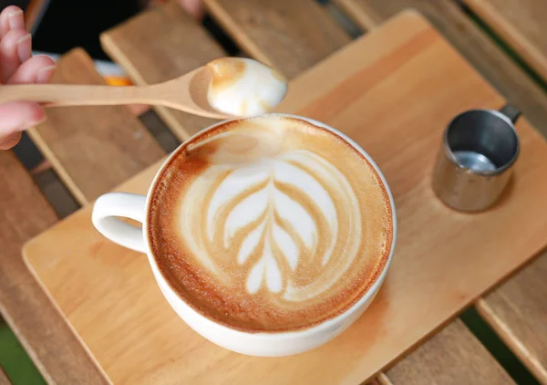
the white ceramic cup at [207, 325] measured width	0.10 m
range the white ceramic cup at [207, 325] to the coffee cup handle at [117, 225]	0.07 m
